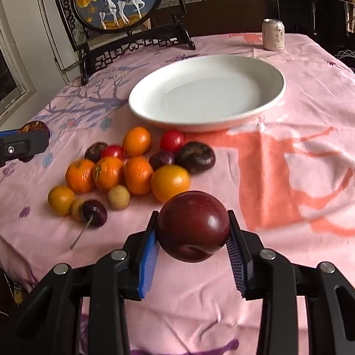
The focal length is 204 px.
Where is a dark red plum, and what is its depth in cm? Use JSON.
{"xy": [193, 225], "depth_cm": 9.2}
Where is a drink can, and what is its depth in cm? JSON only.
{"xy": [274, 34], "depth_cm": 43.8}
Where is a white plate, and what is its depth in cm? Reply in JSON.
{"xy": [207, 93], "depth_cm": 33.0}
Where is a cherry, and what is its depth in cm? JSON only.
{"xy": [94, 212], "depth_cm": 18.0}
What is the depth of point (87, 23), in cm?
47.1
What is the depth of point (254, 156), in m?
0.222
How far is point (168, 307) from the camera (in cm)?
12.1
